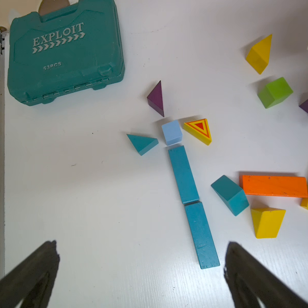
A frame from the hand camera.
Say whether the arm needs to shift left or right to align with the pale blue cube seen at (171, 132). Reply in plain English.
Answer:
Horizontally, the pale blue cube seen at (171, 132) is offset from the gripper to the right.
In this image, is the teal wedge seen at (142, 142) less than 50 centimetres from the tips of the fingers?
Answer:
Yep.
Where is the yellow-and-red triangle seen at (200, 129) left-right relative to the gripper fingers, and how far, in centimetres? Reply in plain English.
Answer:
Laterally, the yellow-and-red triangle seen at (200, 129) lies away from the gripper tips by 10.1 centimetres to the right.
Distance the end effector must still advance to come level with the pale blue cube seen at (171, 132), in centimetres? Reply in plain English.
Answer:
In the pointing direction, the distance still to close between the jaws and the pale blue cube seen at (171, 132) is 21.6 centimetres.
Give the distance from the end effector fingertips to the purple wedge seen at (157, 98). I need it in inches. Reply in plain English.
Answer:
The separation between the fingertips and the purple wedge seen at (157, 98) measures 10.4 inches.
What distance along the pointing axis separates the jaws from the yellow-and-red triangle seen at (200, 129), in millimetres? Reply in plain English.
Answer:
Moving straight along its axis, the tool tip reaches the level of the yellow-and-red triangle seen at (200, 129) after 213 millimetres.
